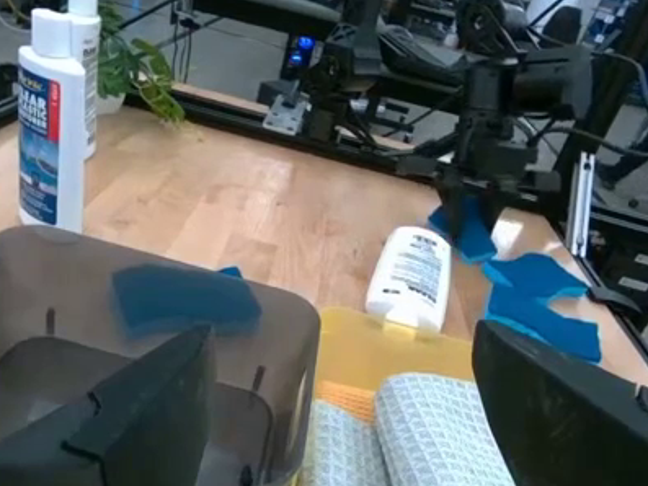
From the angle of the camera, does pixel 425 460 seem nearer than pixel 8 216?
Yes

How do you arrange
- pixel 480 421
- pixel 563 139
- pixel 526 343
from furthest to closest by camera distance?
pixel 563 139 > pixel 480 421 > pixel 526 343

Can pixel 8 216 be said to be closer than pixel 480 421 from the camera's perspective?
No

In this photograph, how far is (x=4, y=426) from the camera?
0.930 ft

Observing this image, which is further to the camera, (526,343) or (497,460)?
(497,460)

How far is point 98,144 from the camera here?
623mm

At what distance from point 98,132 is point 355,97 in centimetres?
35.4

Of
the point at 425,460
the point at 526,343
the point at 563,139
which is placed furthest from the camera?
the point at 563,139

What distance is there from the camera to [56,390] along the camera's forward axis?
31.4 centimetres

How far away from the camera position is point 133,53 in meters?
0.663

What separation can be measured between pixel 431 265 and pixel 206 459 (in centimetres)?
28.6

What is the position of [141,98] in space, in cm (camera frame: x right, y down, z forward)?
(-26.4, -20.8, 74.8)

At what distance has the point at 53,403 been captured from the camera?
1.001 feet

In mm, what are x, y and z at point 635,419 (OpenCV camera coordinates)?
(39, 22, 67)

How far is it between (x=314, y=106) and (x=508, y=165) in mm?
309

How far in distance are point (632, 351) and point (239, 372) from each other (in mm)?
402

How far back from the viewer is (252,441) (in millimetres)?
320

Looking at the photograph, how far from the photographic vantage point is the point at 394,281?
1.546ft

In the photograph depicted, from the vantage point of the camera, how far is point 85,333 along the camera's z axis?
349 millimetres

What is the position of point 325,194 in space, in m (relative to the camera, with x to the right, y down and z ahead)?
(0.001, -0.060, 0.665)

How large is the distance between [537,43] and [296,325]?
0.431 m

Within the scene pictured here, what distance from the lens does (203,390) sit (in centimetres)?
9.2
